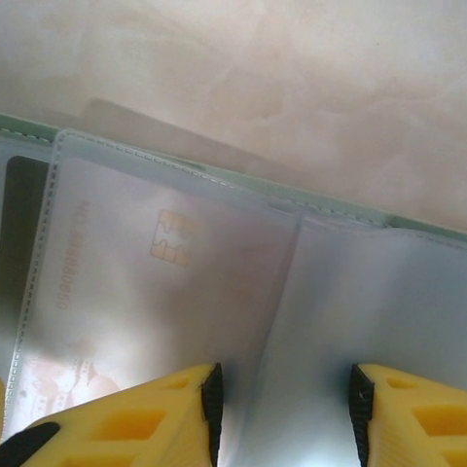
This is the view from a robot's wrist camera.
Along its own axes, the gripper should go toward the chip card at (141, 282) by 34 mm left and 24 mm up.
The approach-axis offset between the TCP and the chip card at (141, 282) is 7 mm.
